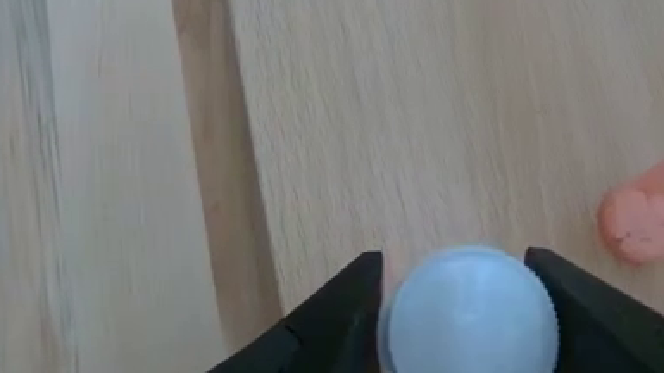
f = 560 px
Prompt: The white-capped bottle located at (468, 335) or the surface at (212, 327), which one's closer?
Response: the white-capped bottle located at (468, 335)

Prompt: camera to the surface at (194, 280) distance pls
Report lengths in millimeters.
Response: 190 millimeters

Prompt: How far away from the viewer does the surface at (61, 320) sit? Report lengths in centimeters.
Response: 18.7 centimeters

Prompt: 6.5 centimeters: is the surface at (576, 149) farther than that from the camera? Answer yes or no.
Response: yes

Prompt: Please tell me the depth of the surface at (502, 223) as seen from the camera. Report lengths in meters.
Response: 0.147 meters

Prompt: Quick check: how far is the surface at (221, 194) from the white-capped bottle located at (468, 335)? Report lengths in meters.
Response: 0.134 meters

